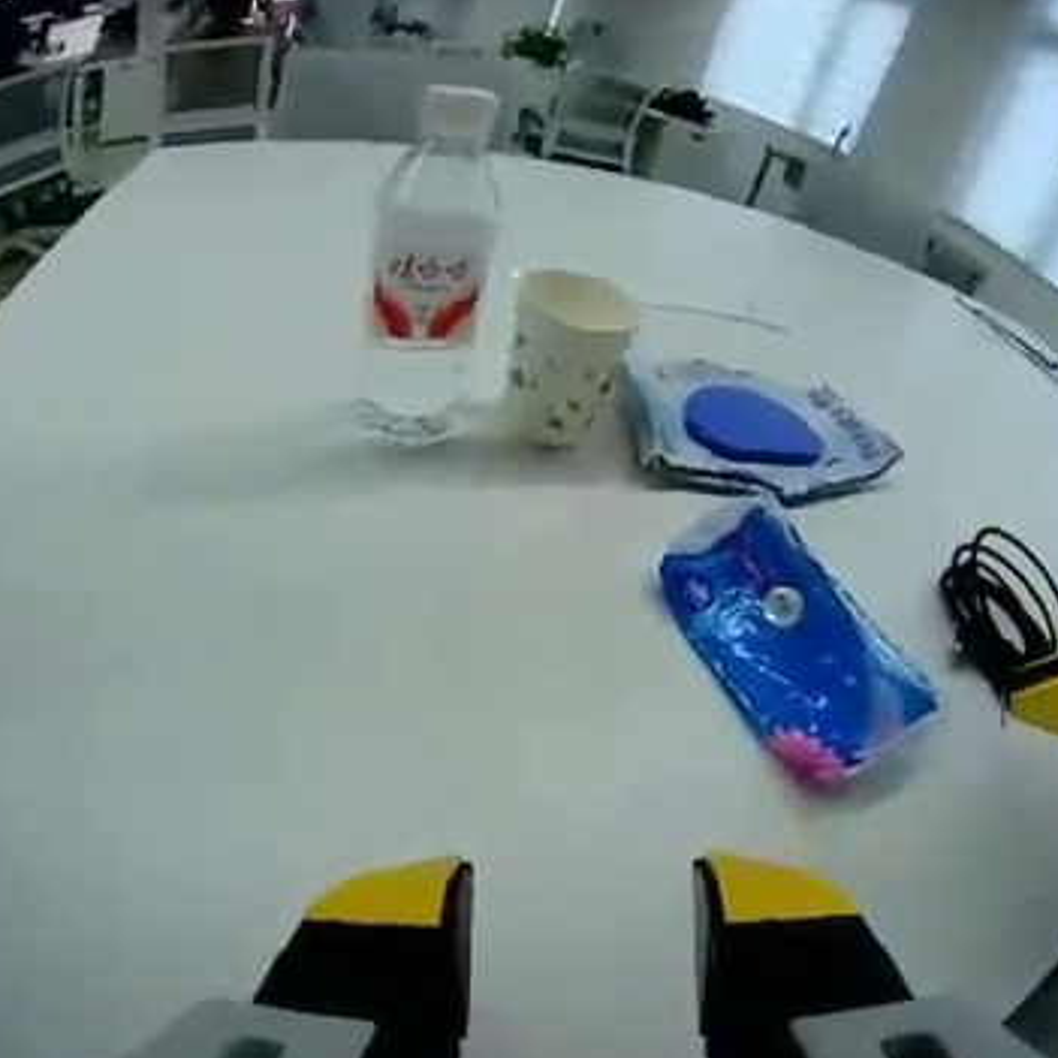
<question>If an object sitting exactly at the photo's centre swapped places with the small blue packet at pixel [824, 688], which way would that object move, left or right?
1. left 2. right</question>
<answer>2. right</answer>
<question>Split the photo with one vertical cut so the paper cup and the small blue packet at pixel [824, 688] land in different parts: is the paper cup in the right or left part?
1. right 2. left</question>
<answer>2. left</answer>
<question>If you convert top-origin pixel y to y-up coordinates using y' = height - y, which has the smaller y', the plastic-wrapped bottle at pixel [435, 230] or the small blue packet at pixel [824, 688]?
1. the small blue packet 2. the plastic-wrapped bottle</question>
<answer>1. the small blue packet</answer>
